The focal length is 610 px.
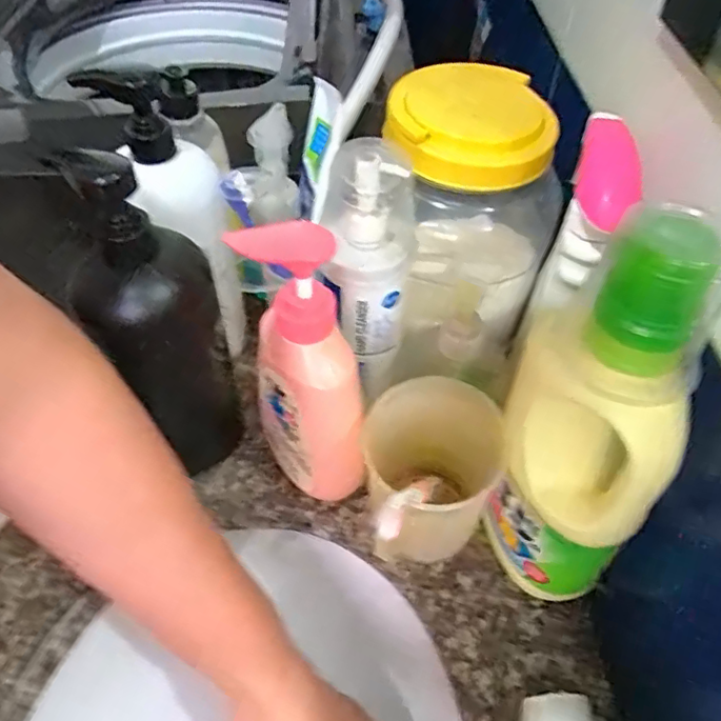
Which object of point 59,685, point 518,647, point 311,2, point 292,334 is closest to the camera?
point 292,334

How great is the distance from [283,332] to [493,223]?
0.17 meters

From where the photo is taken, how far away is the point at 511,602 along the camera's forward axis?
423 millimetres

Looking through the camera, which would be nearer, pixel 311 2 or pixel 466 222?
pixel 466 222

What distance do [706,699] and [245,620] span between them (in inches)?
10.61

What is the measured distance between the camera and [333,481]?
16.79 inches

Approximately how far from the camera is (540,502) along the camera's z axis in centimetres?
35.5

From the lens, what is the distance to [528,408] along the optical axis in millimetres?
325

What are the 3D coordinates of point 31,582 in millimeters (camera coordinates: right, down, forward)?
(-220, 148, 423)

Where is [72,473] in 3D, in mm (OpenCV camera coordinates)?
(-141, 55, 306)

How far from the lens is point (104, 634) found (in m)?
0.46

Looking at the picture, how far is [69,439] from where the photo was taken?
30.2 cm

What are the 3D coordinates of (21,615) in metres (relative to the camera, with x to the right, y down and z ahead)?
(-0.219, 0.164, 0.411)

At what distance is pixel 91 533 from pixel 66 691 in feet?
0.67

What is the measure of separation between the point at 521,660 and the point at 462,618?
0.04 m

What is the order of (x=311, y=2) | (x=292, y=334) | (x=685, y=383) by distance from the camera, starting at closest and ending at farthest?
(x=685, y=383) < (x=292, y=334) < (x=311, y=2)

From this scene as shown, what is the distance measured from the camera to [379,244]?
389 millimetres

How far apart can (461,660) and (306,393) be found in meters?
0.20

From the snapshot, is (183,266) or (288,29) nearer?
(183,266)

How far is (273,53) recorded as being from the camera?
0.93 m

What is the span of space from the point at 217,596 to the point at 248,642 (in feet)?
0.11

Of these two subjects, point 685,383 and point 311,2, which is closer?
point 685,383

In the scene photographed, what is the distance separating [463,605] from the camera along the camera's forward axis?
0.42 m
